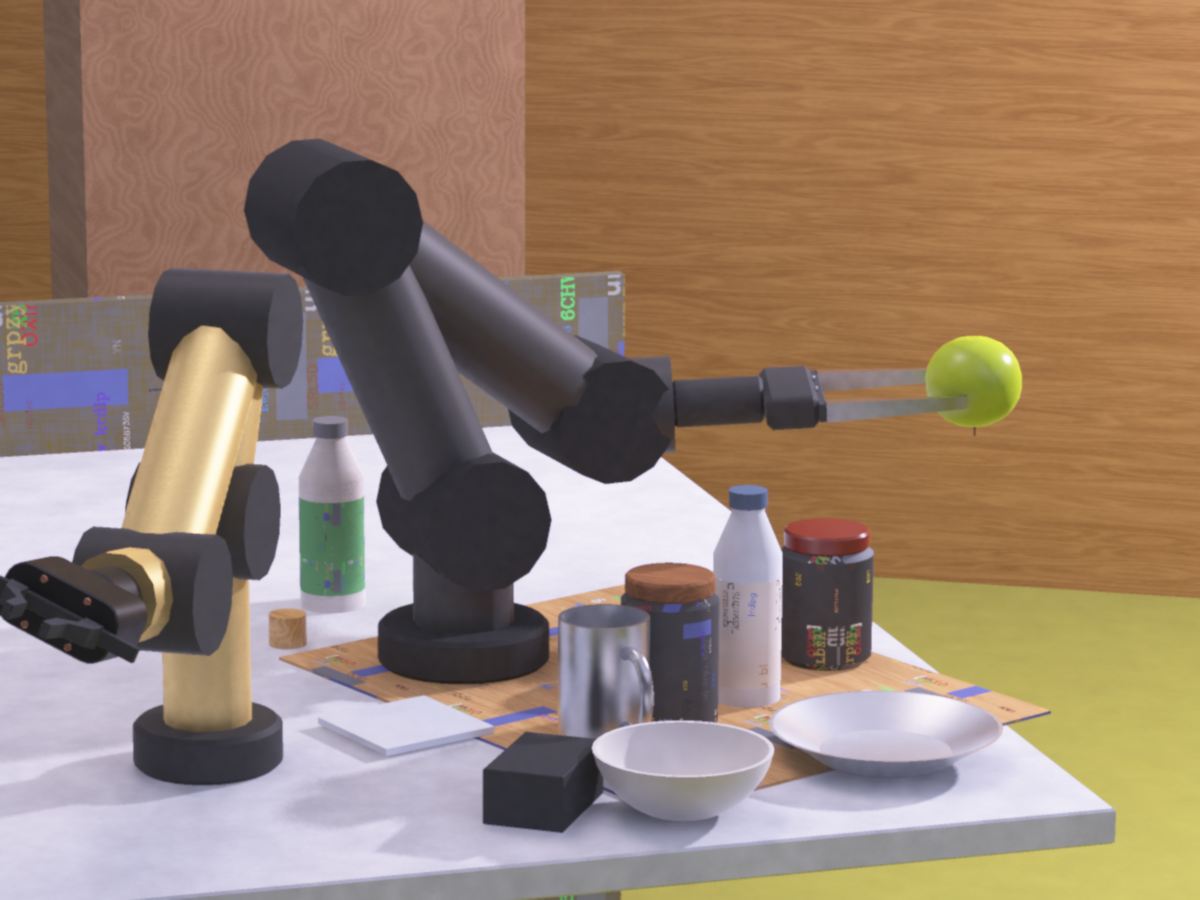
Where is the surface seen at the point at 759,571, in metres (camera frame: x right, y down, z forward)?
(0.124, 0.094, 2.957)

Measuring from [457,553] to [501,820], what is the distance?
357mm

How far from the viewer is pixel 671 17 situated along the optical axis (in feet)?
18.62

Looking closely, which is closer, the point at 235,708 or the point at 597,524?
the point at 235,708

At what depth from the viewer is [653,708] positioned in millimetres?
2894

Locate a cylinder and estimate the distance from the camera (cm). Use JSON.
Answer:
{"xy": [287, 628], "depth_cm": 313.7}

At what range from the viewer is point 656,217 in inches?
226.36

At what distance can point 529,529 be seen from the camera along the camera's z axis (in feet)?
9.96

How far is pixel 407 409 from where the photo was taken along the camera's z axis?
9.820 feet

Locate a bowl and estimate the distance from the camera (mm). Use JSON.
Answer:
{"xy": [683, 767], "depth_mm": 2786}

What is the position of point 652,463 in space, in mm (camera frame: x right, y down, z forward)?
(44, 11, 3207)

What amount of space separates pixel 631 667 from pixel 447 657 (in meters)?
0.24

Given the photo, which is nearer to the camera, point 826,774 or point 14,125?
point 826,774

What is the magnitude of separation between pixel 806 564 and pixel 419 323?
1.210 feet

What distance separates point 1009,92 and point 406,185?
277.6 cm

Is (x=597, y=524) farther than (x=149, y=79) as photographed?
No

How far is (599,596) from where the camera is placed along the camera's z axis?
10.802 ft

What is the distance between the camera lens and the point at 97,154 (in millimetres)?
4119

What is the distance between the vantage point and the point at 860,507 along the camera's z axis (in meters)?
5.78
